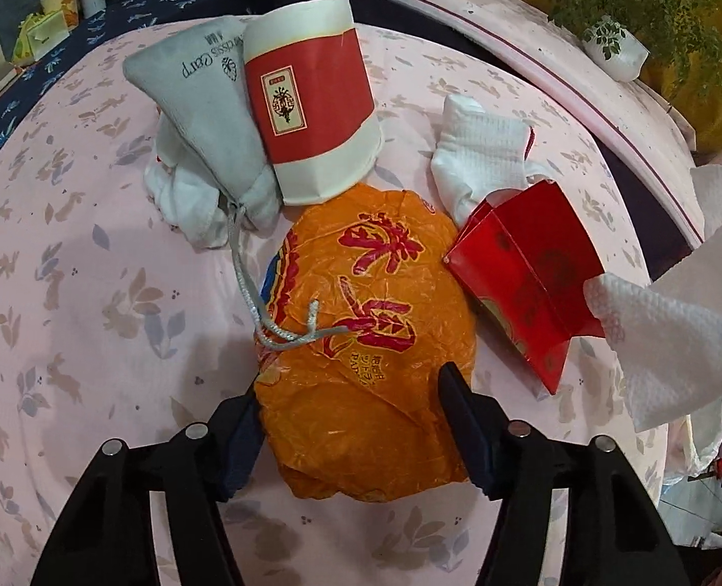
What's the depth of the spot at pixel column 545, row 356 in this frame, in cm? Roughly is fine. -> About 13 cm.
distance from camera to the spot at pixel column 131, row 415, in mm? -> It's about 102 mm away.
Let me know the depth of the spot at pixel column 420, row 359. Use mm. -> Maybe 104 mm.
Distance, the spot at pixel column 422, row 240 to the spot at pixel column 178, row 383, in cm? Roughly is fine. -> Straight line: 12 cm.
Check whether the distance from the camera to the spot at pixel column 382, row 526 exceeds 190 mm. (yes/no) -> no
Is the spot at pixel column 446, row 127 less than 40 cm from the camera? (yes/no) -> yes
